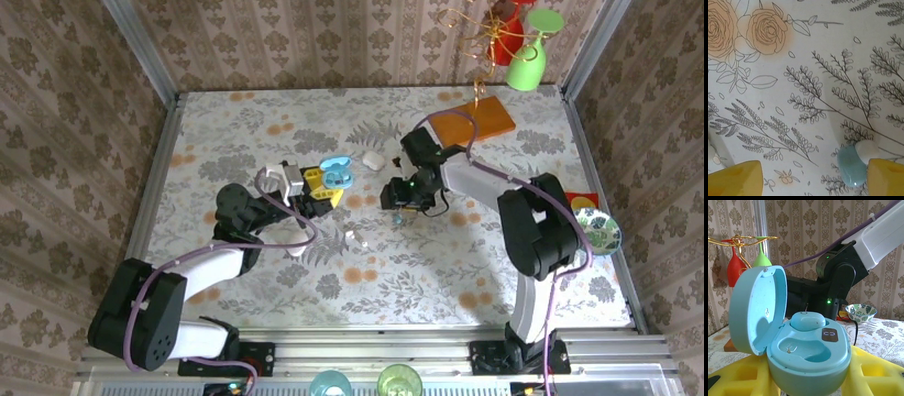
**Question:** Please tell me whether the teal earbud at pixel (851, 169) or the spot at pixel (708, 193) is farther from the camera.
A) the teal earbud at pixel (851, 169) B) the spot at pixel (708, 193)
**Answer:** A

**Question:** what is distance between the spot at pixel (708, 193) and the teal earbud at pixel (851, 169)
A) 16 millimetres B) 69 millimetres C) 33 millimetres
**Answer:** B

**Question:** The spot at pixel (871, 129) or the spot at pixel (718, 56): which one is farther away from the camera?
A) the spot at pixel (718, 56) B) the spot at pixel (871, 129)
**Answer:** A

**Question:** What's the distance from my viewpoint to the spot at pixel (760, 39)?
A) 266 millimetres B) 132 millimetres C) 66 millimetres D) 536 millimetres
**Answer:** B

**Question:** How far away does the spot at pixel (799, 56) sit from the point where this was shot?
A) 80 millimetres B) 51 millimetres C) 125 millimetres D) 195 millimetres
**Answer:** C

